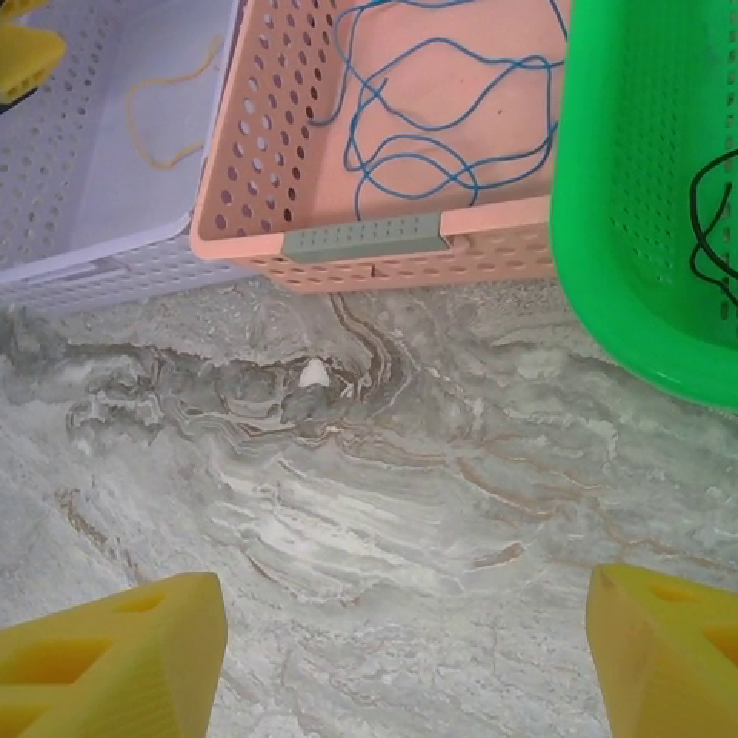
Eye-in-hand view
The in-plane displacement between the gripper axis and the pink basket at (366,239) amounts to 1.4 centimeters to the left and 1.3 centimeters up.
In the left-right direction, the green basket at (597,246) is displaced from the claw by 6.3 centimeters to the right.
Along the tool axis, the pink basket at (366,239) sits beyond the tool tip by 18.6 centimeters.
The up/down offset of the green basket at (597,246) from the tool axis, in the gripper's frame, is 2.6 centimeters up.
